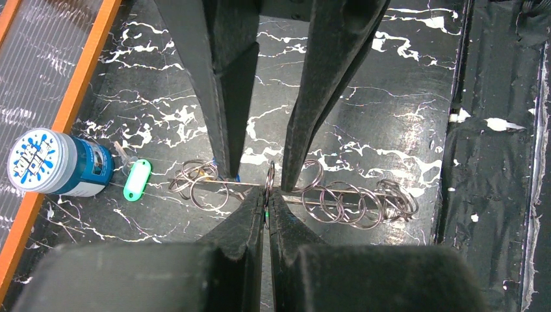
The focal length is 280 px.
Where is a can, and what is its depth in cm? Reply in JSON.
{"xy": [60, 165], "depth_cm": 26.7}
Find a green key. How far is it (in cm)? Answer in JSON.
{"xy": [140, 171], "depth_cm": 31.8}
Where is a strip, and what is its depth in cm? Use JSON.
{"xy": [14, 246], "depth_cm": 30.9}
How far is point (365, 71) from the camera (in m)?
0.293
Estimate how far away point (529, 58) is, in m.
0.264
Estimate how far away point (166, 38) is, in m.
0.356
